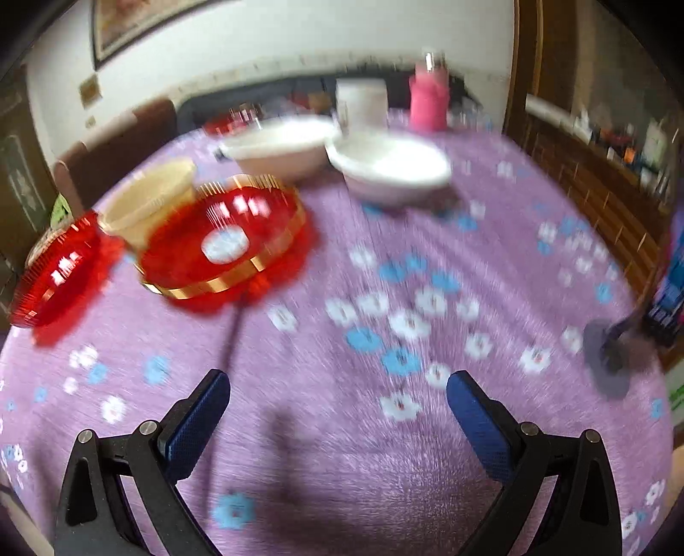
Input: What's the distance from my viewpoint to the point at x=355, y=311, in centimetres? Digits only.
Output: 18.3
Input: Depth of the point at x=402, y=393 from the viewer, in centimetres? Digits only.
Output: 14.4
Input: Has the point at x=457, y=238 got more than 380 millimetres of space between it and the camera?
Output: nope
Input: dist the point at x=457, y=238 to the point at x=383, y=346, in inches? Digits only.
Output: 5.5
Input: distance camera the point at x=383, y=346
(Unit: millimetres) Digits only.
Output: 165
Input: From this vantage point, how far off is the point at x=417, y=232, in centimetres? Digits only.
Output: 23.7
